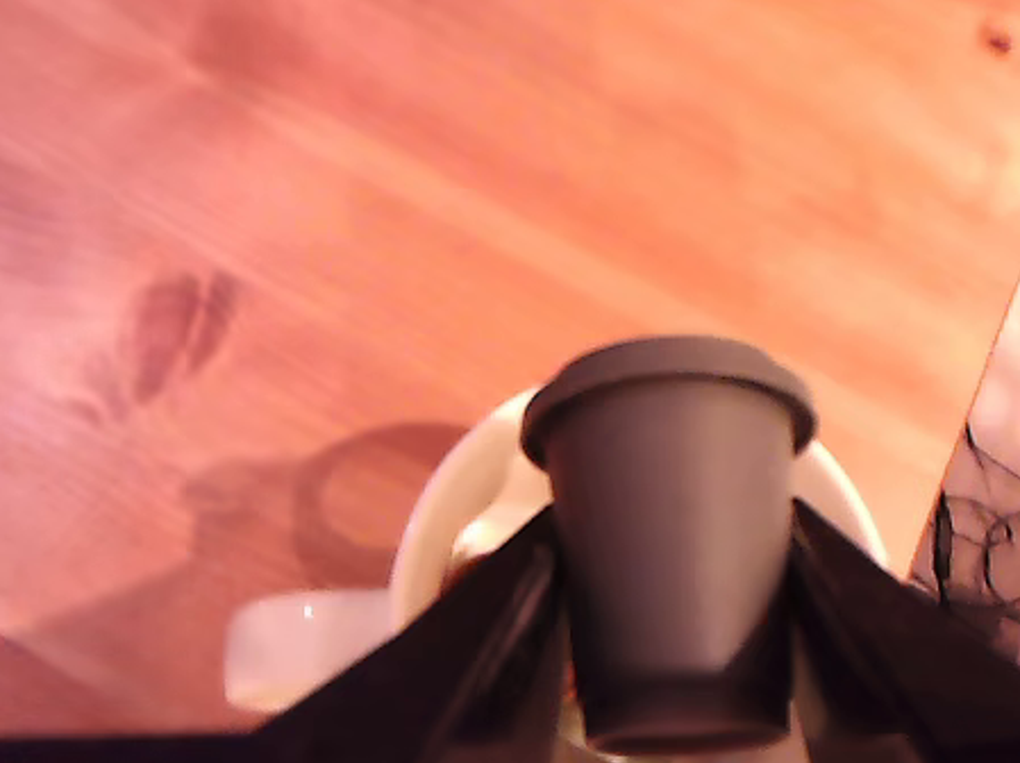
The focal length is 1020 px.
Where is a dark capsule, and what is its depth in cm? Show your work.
Pixel: (669, 550)
Opposite edges: (667, 337), (667, 755)
Size in pixels = 755 - 337 = 418 px
Physical size ≈ 4.4 cm
Depth = focal length * physical size / size in pixels = 1020 * 4.4 / 418 = 10.7 cm
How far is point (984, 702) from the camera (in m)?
0.080
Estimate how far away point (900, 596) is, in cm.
9.9
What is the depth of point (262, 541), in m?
0.235
